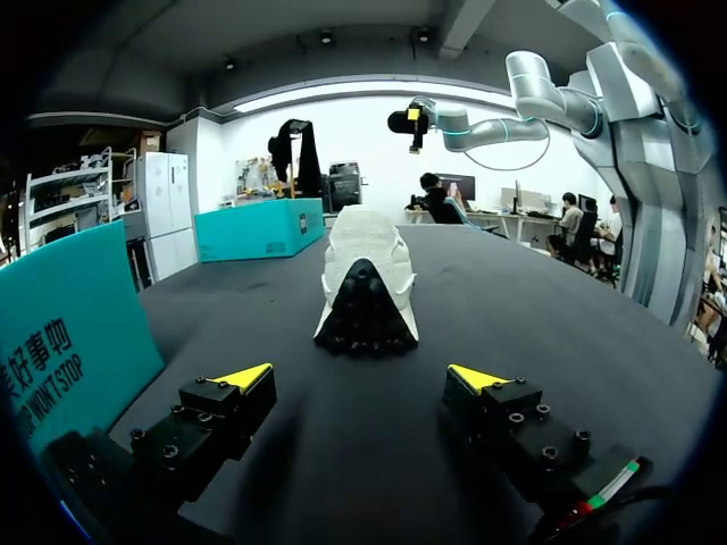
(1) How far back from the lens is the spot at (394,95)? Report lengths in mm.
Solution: It's 2699 millimetres away.
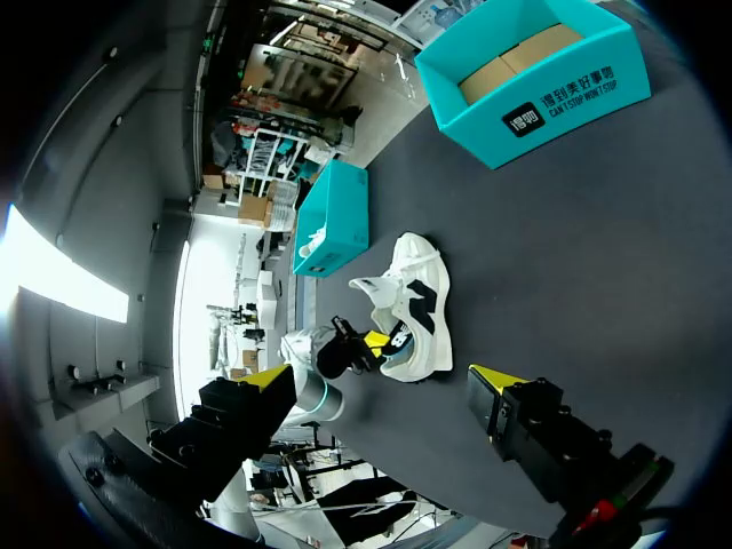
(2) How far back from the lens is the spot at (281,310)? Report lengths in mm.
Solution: It's 1785 millimetres away.
